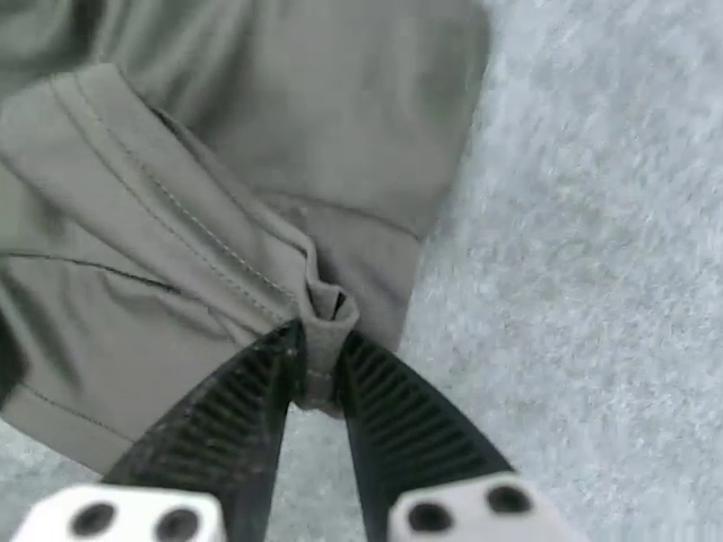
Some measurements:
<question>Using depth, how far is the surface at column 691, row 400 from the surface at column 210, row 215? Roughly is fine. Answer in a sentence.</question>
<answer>The actual distance between the surface at column 691, row 400 and the surface at column 210, row 215 is close to 27 cm.</answer>
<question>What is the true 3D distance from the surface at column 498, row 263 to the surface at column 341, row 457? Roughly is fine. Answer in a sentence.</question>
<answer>The 3D distance between the surface at column 498, row 263 and the surface at column 341, row 457 comes to 11 cm.</answer>
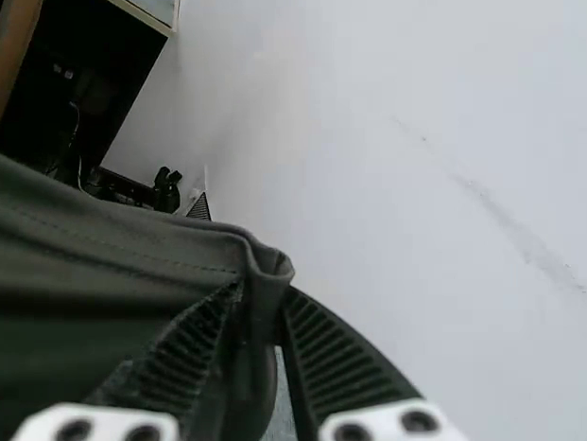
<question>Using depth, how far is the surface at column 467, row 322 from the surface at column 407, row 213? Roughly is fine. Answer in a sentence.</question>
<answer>The actual distance between the surface at column 467, row 322 and the surface at column 407, row 213 is close to 14 cm.</answer>
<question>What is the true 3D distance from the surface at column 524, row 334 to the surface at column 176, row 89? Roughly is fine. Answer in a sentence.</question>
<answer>The 3D distance between the surface at column 524, row 334 and the surface at column 176, row 89 comes to 114 cm.</answer>
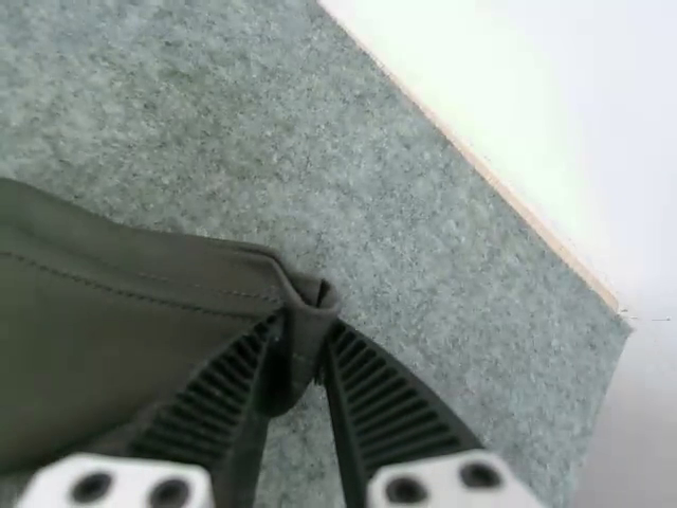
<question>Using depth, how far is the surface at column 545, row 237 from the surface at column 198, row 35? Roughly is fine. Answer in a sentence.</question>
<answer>The actual distance between the surface at column 545, row 237 and the surface at column 198, row 35 is close to 20 cm.</answer>
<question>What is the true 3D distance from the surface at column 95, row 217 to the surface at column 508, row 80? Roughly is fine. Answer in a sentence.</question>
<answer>The 3D distance between the surface at column 95, row 217 and the surface at column 508, row 80 comes to 20 cm.</answer>
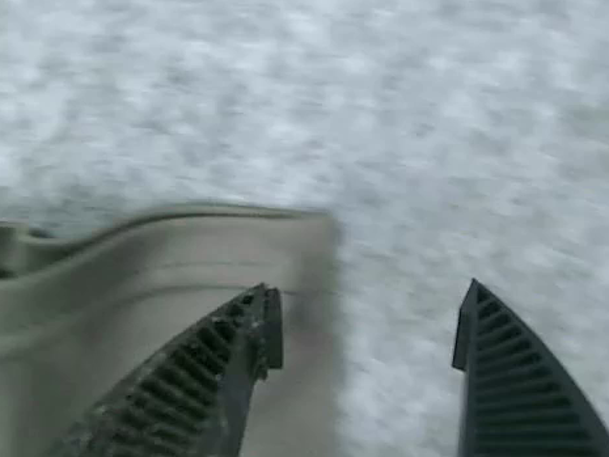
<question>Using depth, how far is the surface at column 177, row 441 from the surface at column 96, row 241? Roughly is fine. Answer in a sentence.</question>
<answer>The actual distance between the surface at column 177, row 441 and the surface at column 96, row 241 is close to 6 cm.</answer>
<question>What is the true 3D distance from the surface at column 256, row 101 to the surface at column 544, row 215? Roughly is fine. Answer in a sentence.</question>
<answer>The 3D distance between the surface at column 256, row 101 and the surface at column 544, row 215 comes to 8 cm.</answer>
